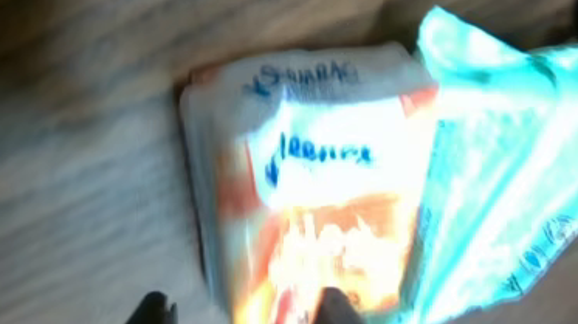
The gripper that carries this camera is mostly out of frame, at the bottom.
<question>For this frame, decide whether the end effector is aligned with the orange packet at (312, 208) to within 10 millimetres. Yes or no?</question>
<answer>no</answer>
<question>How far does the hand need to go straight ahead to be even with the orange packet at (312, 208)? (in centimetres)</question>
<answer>1.9</answer>
